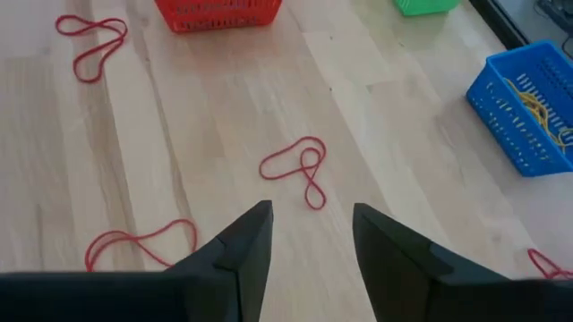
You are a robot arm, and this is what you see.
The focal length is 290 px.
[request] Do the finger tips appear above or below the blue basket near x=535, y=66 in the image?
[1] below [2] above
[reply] 1
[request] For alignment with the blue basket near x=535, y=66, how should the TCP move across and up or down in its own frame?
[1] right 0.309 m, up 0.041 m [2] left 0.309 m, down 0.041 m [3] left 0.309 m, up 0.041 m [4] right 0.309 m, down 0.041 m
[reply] 1
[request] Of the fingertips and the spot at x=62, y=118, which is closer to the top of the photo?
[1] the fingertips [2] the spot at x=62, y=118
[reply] 2
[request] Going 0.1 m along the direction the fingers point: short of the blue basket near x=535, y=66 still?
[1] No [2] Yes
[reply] 2
